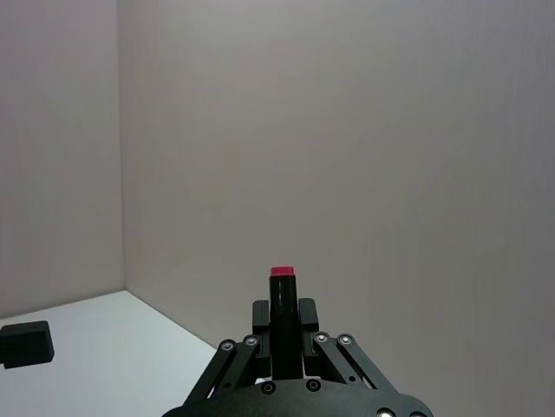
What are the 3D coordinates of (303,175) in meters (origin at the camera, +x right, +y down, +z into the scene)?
(0.036, -0.042, 0.437)

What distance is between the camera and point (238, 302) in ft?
1.79

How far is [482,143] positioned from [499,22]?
100mm

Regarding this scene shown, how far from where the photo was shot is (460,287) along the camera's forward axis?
320 mm

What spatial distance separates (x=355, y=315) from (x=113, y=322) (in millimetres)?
499

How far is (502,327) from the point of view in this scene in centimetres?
30.0

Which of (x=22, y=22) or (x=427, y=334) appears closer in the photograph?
(x=427, y=334)

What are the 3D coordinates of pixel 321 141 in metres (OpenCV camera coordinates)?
(0.056, -0.082, 0.414)

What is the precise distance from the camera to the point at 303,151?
0.43 m

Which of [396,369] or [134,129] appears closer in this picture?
[396,369]

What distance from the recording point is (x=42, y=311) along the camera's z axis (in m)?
0.70

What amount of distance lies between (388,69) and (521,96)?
0.12 meters

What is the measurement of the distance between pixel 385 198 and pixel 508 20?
18.3 cm

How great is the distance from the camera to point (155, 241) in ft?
2.34

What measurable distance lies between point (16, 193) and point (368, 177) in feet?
2.19

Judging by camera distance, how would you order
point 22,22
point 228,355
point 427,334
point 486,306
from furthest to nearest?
point 22,22
point 427,334
point 486,306
point 228,355

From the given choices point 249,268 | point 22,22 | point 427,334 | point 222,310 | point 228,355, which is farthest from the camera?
point 22,22

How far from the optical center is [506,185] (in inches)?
11.37

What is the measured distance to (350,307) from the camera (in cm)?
40.5

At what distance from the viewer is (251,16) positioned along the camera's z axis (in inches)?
18.78

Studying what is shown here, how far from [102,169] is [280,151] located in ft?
1.65

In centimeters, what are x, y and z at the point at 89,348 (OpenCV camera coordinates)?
(-31.7, 23.9, 57.9)

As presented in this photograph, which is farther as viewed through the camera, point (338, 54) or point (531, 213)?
point (338, 54)
